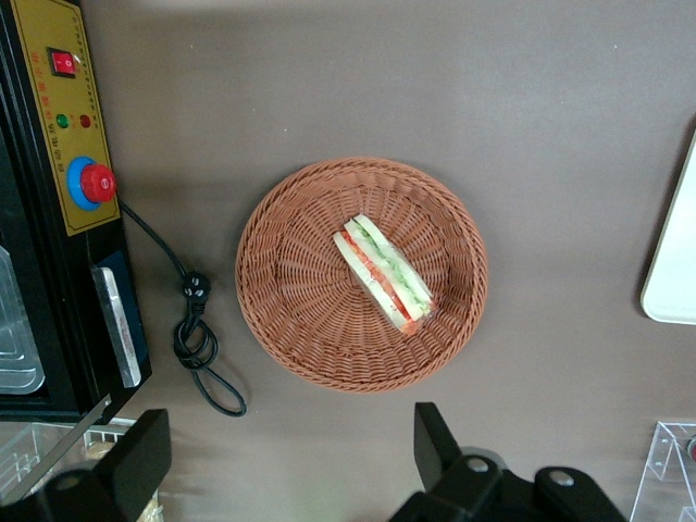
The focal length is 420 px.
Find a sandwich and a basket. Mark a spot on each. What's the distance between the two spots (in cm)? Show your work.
Sandwich: at (383, 273), depth ≈ 44.8 cm
Basket: at (284, 327), depth ≈ 54.5 cm
Gap across the image ≈ 14.0 cm
Depth gap = 54.5 − 44.8 = 9.7 cm
Total distance = √(gap across the image² + depth gap²) = √(14.0² + 9.7²) = 17.0 cm
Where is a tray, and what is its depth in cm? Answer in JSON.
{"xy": [674, 273], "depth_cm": 51.9}
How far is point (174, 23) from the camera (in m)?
0.47
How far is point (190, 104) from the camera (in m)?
0.49
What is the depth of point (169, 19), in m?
0.47
